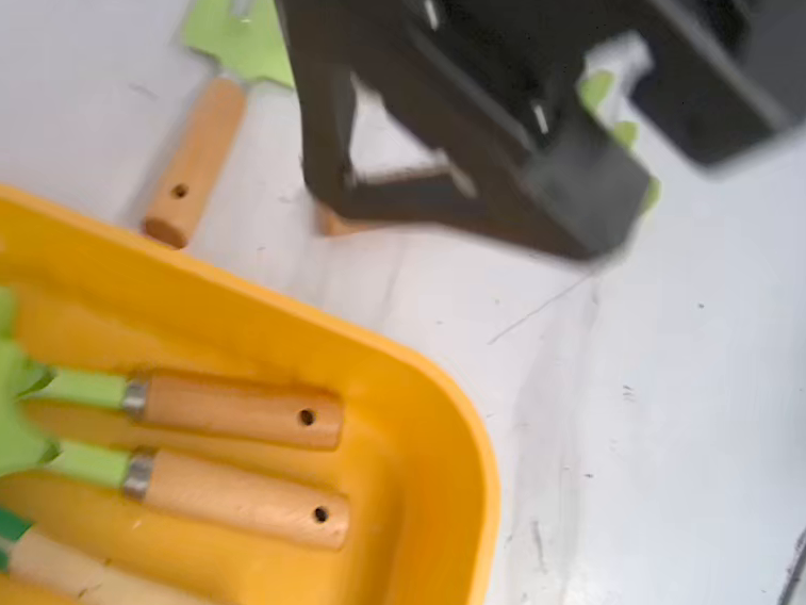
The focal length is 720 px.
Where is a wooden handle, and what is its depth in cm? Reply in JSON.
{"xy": [200, 489], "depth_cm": 26.7}
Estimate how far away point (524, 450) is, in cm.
32.2
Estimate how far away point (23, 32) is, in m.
0.336
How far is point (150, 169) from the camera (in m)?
0.327
